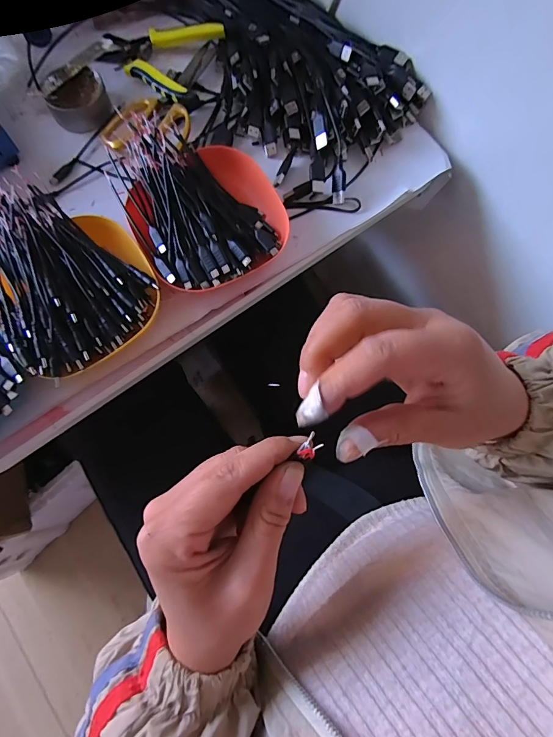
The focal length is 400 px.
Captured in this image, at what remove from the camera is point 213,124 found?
0.43 m

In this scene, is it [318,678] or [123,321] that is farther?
[123,321]

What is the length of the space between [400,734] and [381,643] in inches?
1.49

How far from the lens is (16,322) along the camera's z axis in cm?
33.4

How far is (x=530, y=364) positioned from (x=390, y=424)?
4.13 inches

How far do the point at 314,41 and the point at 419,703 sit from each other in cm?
58.1

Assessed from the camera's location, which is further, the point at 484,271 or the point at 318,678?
the point at 484,271

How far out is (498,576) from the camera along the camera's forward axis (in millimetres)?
207

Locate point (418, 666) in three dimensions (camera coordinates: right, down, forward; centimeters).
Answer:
(7.1, 14.9, 19.8)

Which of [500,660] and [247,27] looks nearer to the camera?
[500,660]

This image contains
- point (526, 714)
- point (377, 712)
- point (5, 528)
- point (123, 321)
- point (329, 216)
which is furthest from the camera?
point (5, 528)

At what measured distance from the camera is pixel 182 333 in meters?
0.37

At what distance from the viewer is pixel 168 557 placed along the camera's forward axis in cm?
17.6

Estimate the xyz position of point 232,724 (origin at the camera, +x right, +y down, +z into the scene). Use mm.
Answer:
(-23, 189, 212)

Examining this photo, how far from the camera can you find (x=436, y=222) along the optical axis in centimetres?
53.0

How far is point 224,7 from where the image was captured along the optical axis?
46.1 cm

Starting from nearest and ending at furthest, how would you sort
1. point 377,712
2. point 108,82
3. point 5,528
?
point 377,712
point 108,82
point 5,528

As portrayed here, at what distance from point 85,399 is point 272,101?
0.36 m

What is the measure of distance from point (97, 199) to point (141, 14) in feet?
0.82

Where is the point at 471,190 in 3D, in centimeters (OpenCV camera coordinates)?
(22.4, -20.5, 45.7)

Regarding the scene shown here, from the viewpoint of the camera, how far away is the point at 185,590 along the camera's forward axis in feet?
0.59

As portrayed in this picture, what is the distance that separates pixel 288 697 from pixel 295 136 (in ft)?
1.54

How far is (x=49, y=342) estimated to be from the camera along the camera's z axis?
1.075 ft
